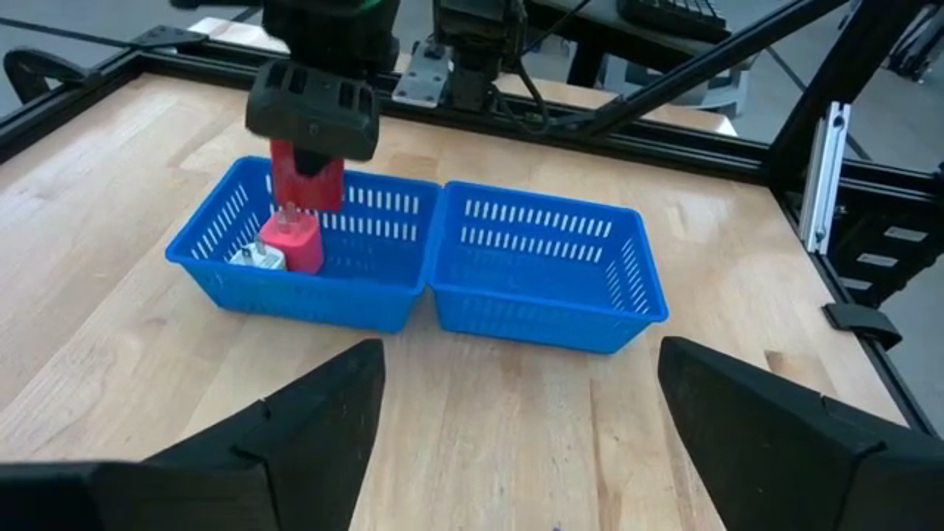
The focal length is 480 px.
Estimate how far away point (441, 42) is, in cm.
48.5
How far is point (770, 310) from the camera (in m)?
0.396
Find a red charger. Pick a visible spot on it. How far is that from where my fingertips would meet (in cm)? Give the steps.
Where the fingertips would meet: pixel (520, 354), depth: about 11.0 cm
Red charger: pixel (289, 233), depth: about 31.8 cm
Forward = object depth - fingertip depth = 31.8 - 11.0 = 20.8 cm
Right of the fingertips: about -13.4 cm
Down from the fingertips: about -4.4 cm
Distance = sqrt(forward^2 + right^2 + down^2) = sqrt(20.8^2 + (-13.4)^2 + (-4.4)^2) = 25.1 cm
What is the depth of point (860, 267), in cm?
58.8
